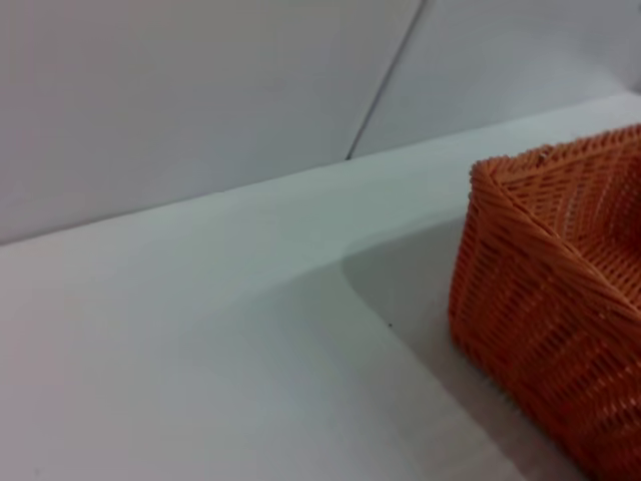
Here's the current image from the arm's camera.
measured depth of the spot at (30,125) ... 25.5 cm
measured depth of the spot at (114,417) ... 24.2 cm
measured depth of the spot at (598,355) ... 25.6 cm
